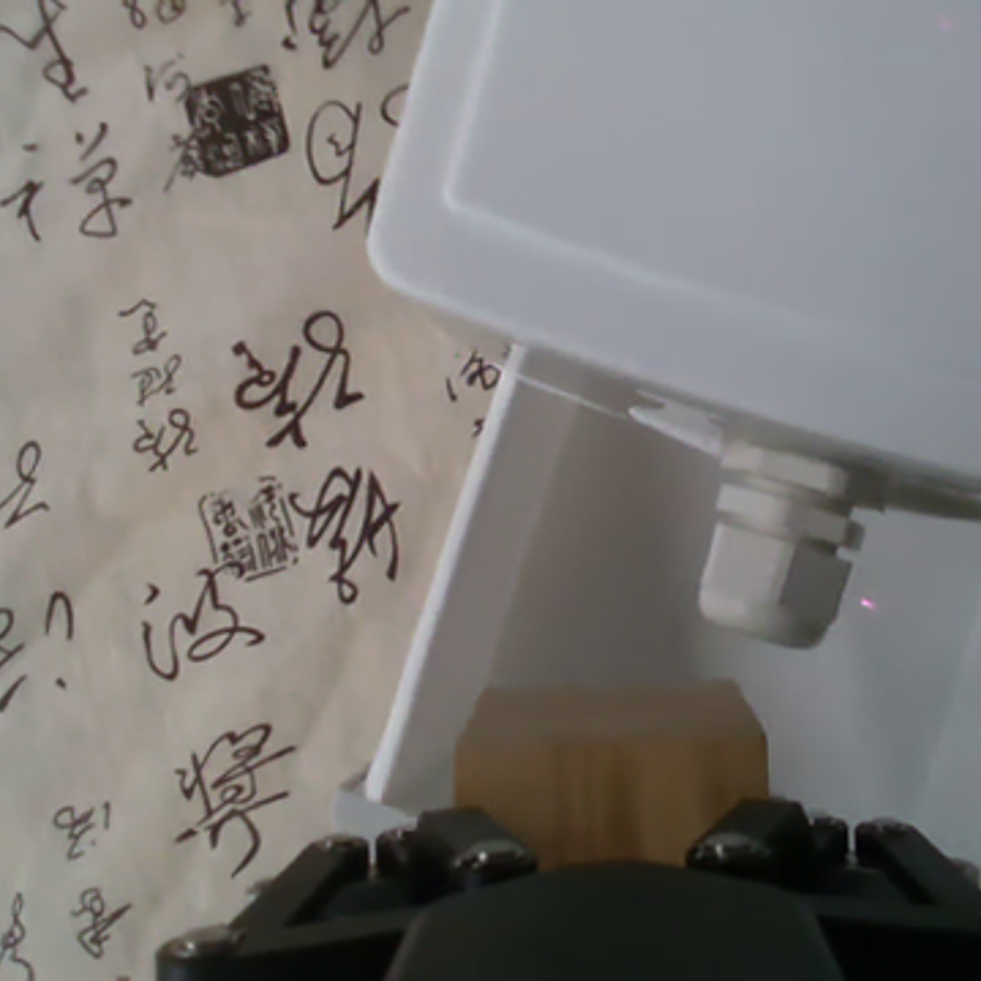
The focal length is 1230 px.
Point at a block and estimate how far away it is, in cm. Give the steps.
Position in the image: (609, 767)
Opposite edges: (455, 780), (766, 771)
Size in pixels = √((766 - 455)² + (780 - 771)²) = 311 px
Real size ≈ 3.8 cm
Depth = focal length × real size / size in pixels = 1230 × 3.8 / 311 = 15.0 cm
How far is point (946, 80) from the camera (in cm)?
19.3
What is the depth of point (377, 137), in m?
0.399
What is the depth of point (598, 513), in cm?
38.5
